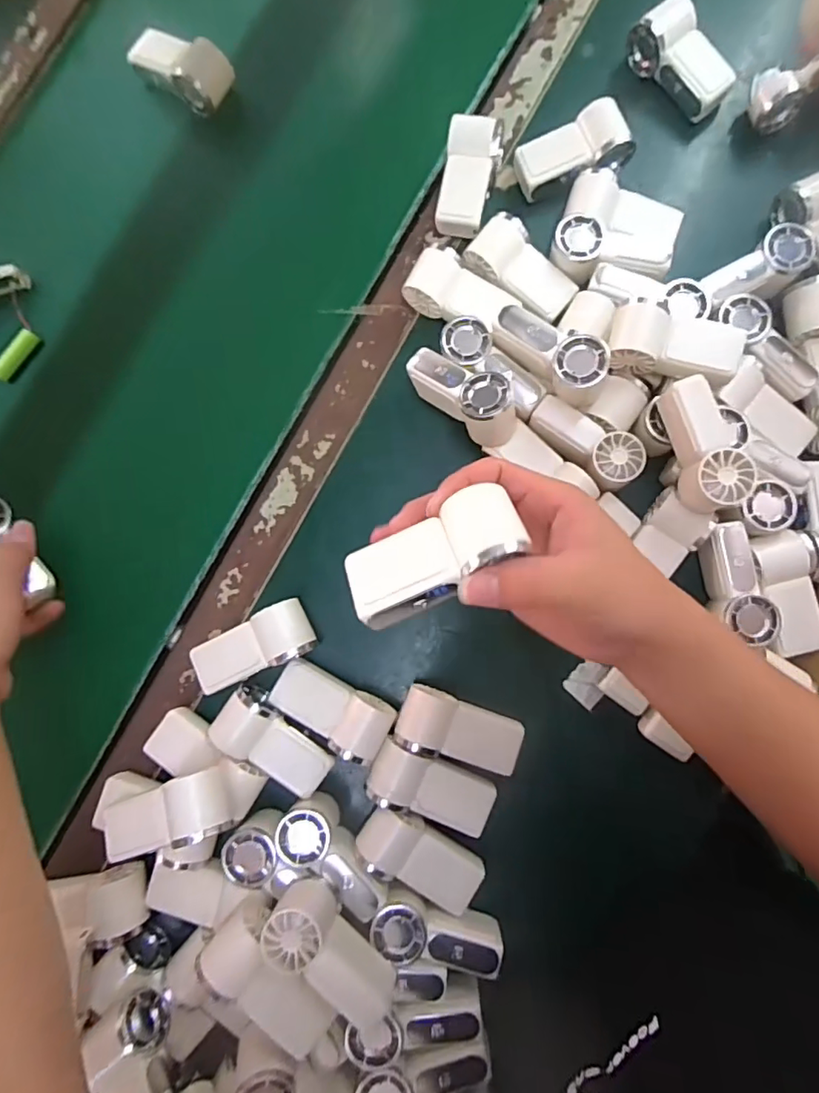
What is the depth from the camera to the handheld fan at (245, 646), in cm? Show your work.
Edges: (194, 671), (309, 620)
Physical span across the view ≈ 10.1 cm
Span in pixels = √((309 - 194)² + (671 - 620)²) = 126 px
Focal length ≈ 550 px
Distance = focal length · physical span / span in pixels = 550 · 10.1 / 126 = 44.1 cm
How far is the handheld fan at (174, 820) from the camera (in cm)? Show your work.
Edges: (104, 835), (230, 796)
Physical span across the view ≈ 9.4 cm
Span in pixels = √((230 - 104)² + (835 - 796)²) = 132 px
Distance = focal length · physical span / span in pixels = 550 · 9.4 / 132 = 39.2 cm
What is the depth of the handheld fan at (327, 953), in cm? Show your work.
Edges: (268, 917), (391, 1007)
Physical span across the view ≈ 10.3 cm
Span in pixels = √((391 - 268)² + (1007 - 917)²) = 152 px
Distance = focal length · physical span / span in pixels = 550 · 10.3 / 152 = 37.3 cm
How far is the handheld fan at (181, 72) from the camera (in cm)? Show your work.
Edges: (141, 33), (227, 94)
Physical span across the view ≈ 9.7 cm
Span in pixels = √((227 - 141)² + (94 - 33)²) = 105 px
Distance = focal length · physical span / span in pixels = 550 · 9.7 / 105 = 50.8 cm
